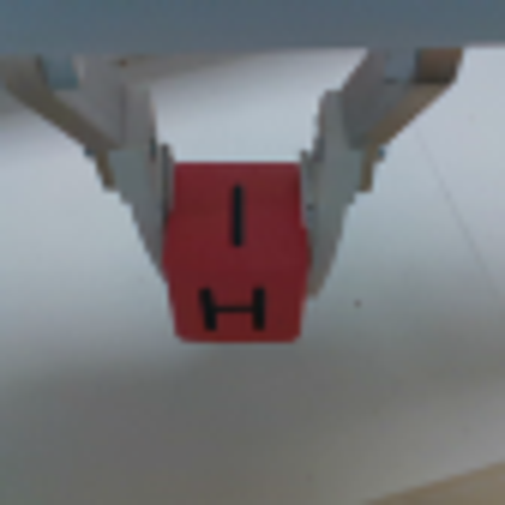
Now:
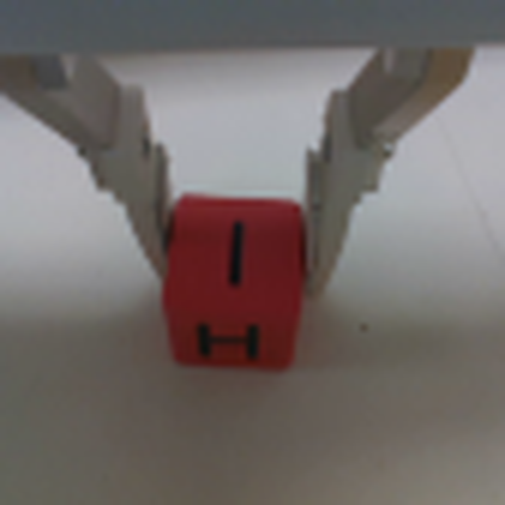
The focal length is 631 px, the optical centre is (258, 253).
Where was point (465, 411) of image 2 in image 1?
[436, 361]
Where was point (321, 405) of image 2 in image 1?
[324, 369]
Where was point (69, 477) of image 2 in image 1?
[139, 445]
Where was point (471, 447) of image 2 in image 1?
[442, 389]
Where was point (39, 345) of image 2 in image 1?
[98, 346]
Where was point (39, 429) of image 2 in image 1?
[110, 411]
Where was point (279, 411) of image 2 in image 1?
[291, 378]
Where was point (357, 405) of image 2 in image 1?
[352, 366]
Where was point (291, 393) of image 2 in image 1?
[299, 362]
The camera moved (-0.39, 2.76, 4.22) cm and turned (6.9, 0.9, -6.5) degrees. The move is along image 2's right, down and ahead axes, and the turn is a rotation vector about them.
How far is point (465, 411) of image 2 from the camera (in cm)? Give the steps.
Same point in image 1: (436, 361)
Lens distortion: small
With the camera's turn undone = (436, 361) rotated by (-6.9, -0.9, 6.5) degrees = (413, 460)
Shift in x = 413 - 465 = -52 px
Pixels from centre = 413 - 258 = 155 px
Depth = (focal length * move right - pixels from centre * move ahead) / shift = (631 * (-0.39) - 155 * 4.22) / (-52) = (-246.09 - 654.1) / (-52) = -900.19 / (-52) = 17.3 cm
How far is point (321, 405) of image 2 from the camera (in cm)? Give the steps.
Same point in image 1: (324, 369)
Lens distortion: small
With the camera's turn undone = (324, 369) rotated by (-6.9, -0.9, 6.5) degrees = (298, 456)
Shift in y = 456 - 405 = 51 px
Pixels from centre = 456 - 253 = 203 px
Depth = (focal length * move down - pixels from centre * move ahead) / shift = (631 * 2.76 - 203 * 4.22) / 51 = (1741.56 - 856.66) / 51 = 884.9 / 51 = 17.4 cm
